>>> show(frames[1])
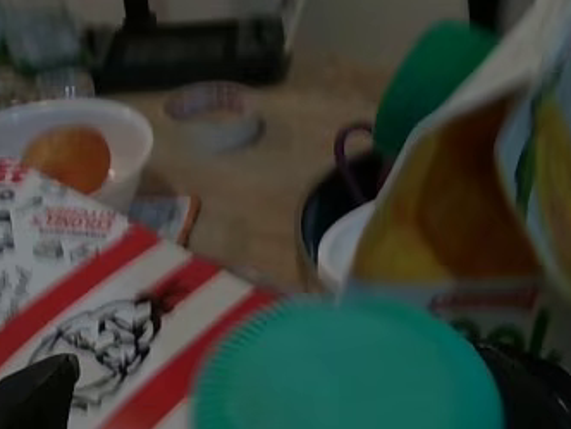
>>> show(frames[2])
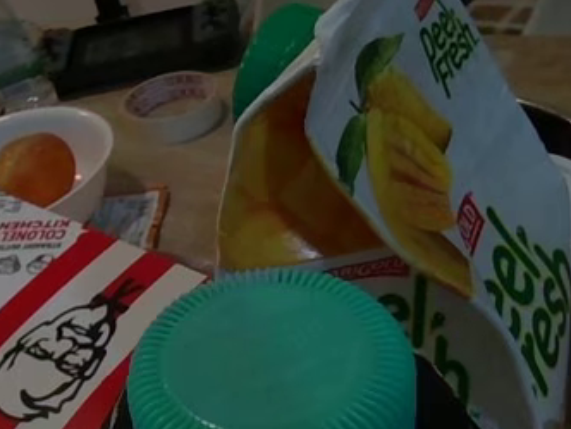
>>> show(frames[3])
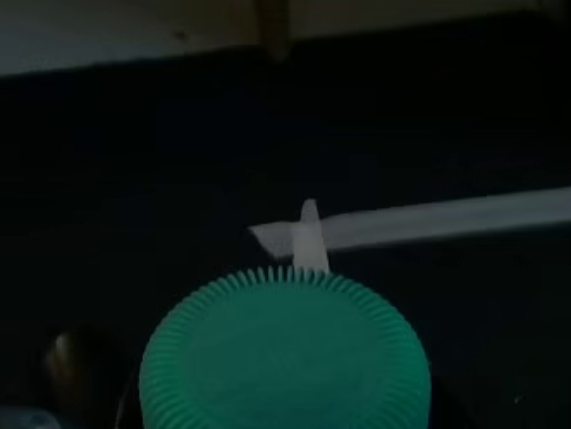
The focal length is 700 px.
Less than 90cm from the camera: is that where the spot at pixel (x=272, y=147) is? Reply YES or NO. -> YES
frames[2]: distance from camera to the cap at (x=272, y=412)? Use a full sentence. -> Relative to the camera, the cap at (x=272, y=412) sits at a depth of 6.3cm.
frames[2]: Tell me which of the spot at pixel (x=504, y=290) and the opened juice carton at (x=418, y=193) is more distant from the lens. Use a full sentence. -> Between the spot at pixel (x=504, y=290) and the opened juice carton at (x=418, y=193), the one lying at greater depth is the spot at pixel (x=504, y=290).
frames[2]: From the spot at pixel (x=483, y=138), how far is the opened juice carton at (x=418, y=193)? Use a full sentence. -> The vector from the spot at pixel (x=483, y=138) to the opened juice carton at (x=418, y=193) has a length of 3.5cm.
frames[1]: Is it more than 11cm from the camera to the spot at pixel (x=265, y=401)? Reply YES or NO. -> NO
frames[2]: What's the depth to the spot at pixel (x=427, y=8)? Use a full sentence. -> Judging by eye, the spot at pixel (x=427, y=8) is 14.0cm from the camera.
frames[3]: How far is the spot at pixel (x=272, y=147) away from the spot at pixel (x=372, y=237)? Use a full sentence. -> The 3D distance between the spot at pixel (x=272, y=147) and the spot at pixel (x=372, y=237) comes to 11.6cm.
